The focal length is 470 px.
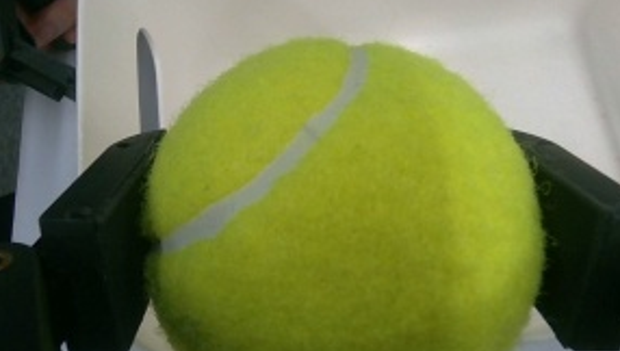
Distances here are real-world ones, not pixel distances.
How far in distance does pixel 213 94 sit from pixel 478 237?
0.129 feet

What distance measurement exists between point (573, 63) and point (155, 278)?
28.7 centimetres

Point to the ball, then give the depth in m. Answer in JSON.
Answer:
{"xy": [339, 237], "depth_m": 0.053}

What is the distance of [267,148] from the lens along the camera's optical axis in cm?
5.6

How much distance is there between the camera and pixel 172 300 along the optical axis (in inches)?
2.41

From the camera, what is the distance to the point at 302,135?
5.5 cm

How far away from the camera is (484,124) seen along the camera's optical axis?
0.065 metres

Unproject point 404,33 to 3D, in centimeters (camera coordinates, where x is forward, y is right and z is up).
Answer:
(28.4, 5.6, 8.5)

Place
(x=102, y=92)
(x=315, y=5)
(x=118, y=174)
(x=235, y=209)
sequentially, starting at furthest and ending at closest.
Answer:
(x=315, y=5)
(x=102, y=92)
(x=118, y=174)
(x=235, y=209)

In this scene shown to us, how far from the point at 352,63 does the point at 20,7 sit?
0.264 meters

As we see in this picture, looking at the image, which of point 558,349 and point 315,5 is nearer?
point 558,349

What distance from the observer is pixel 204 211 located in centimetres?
5.7

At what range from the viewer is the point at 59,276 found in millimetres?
68

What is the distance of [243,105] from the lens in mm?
60

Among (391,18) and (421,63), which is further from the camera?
(391,18)

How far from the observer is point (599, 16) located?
0.899 ft

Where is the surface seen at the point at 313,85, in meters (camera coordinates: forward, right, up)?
(0.059, 0.000, 0.011)

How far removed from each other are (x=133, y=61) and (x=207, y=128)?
0.388ft
